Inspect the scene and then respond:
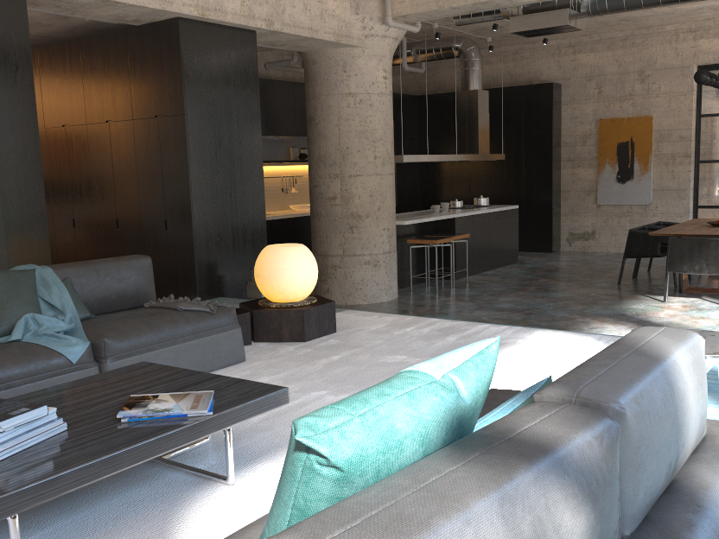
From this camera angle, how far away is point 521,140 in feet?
46.0

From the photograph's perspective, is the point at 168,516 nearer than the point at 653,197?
Yes

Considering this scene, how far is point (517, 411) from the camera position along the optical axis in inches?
61.8

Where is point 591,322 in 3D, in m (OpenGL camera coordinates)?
(2.37, -0.54, -7.82)

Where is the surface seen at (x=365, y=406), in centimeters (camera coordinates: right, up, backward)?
(1, -24, -132)

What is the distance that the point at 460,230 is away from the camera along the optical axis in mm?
11032

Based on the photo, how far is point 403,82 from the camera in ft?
51.8

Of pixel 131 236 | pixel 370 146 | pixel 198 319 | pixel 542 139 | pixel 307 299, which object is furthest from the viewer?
pixel 542 139

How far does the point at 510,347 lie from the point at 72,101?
5.37m

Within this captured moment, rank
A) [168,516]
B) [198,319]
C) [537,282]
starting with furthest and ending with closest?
1. [537,282]
2. [198,319]
3. [168,516]

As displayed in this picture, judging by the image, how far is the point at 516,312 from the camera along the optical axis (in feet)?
27.9

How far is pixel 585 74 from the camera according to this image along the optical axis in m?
13.6

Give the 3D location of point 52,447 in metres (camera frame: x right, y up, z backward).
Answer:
(-1.00, -0.58, -2.47)

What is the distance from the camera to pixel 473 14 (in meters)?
9.08

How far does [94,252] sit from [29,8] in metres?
2.59

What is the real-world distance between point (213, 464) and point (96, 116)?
5.52 meters

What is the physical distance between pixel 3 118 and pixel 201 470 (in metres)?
3.69

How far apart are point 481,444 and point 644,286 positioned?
926 centimetres

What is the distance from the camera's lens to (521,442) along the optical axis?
4.51 feet

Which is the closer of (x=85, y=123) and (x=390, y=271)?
(x=85, y=123)

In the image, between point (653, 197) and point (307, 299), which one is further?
point (653, 197)

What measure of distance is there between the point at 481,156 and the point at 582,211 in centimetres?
302

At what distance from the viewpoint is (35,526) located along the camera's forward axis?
2579mm
